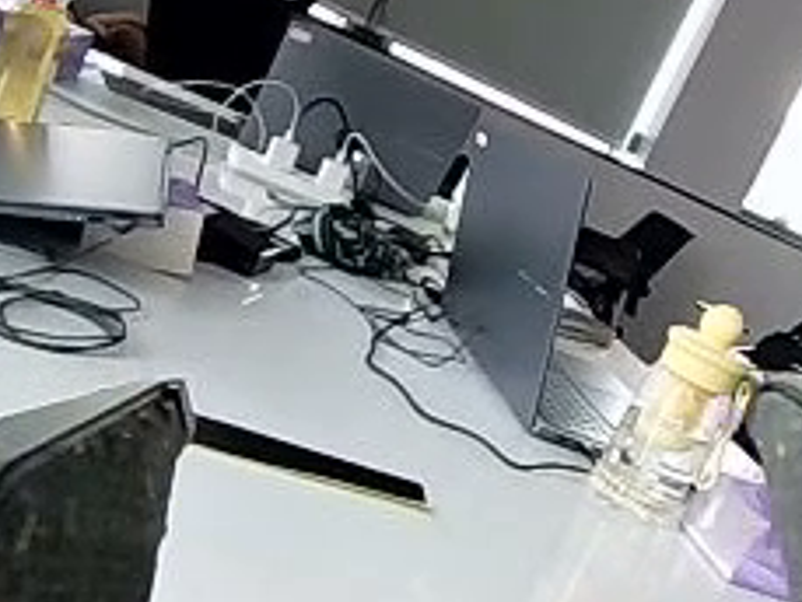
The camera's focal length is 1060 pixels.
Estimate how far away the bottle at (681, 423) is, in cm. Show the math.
Real size ≈ 18.2 cm
Edge pixels: (632, 514), (741, 314)
Size in pixels = √((741 - 632)² + (514 - 314)²) = 228 px
Depth = focal length · real size / size in pixels = 1060 · 18.2 / 228 = 84.6 cm
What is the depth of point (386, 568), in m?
0.600
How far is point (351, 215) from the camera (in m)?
1.192
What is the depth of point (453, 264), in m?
1.169
